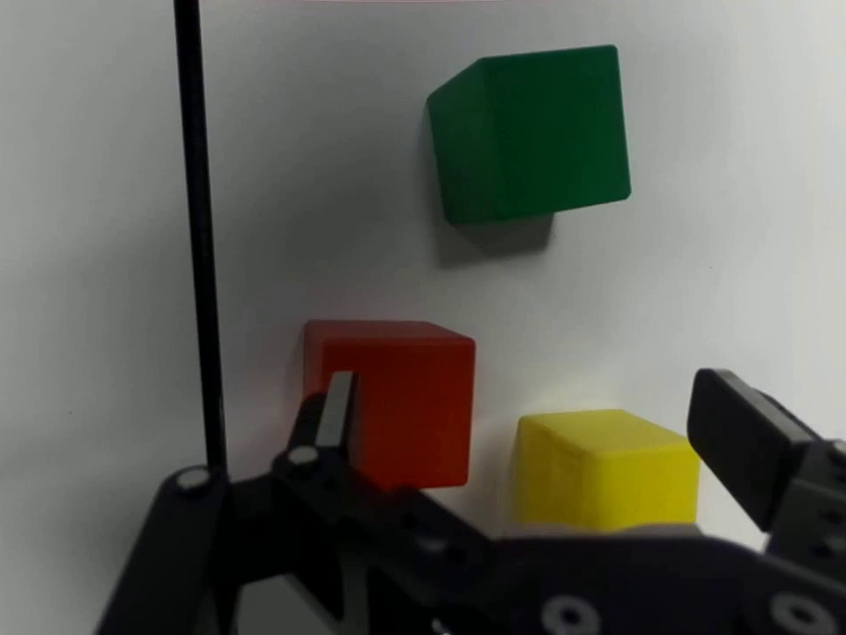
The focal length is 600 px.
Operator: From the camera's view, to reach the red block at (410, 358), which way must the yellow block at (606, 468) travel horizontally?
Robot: left
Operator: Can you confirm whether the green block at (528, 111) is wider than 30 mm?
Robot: Yes
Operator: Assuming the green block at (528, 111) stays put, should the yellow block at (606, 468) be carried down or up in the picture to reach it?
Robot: up
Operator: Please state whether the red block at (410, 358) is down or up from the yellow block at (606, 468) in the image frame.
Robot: up
